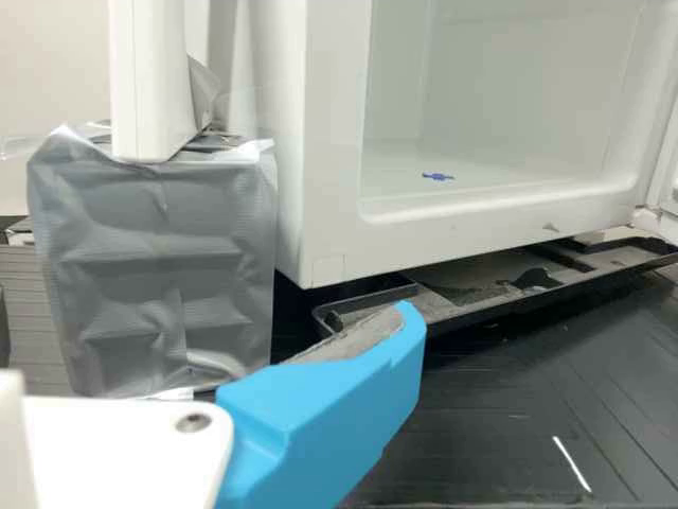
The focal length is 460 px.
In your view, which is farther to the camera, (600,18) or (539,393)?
(600,18)

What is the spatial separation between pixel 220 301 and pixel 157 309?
0.027 m

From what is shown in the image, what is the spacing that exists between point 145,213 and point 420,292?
16.4cm

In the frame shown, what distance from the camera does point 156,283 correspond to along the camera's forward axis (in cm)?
20.2

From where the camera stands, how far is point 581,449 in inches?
7.76

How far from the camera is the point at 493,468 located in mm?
187

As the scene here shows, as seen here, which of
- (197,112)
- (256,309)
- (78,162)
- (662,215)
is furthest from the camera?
(662,215)

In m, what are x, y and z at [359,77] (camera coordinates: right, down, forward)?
(0.008, -0.082, 0.216)

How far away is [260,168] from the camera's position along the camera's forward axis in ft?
0.643

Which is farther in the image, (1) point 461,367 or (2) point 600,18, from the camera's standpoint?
(2) point 600,18

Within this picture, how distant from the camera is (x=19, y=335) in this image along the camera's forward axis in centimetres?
27.3

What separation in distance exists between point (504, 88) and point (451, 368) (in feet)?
1.074

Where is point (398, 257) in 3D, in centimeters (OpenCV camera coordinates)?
(3.2, 0.2, 26.5)

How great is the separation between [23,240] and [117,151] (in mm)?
317

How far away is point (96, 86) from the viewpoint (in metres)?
0.819

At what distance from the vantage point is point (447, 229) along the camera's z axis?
27.9cm

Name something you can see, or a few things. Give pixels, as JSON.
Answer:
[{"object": "door", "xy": [670, 176]}]

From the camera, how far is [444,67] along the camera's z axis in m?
0.524
